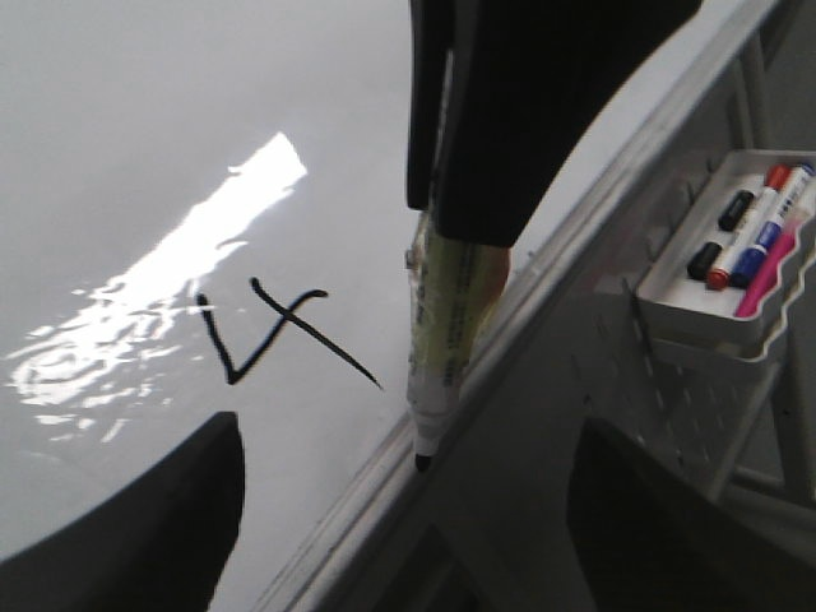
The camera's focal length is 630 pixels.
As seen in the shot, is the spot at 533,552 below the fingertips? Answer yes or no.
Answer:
yes
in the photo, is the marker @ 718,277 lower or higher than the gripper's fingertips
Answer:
higher
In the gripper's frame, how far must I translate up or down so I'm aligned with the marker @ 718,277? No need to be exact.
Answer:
down: 90 mm
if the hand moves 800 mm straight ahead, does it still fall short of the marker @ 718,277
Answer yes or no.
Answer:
no
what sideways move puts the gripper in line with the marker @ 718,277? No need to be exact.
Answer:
right: 234 mm
